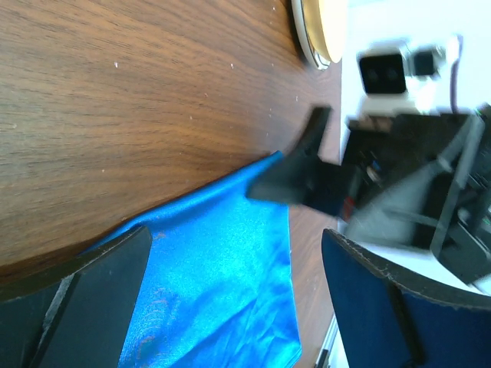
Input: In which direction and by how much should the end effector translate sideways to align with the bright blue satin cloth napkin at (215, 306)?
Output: Probably 0.017 m left.
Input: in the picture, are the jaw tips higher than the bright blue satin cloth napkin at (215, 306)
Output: Yes.
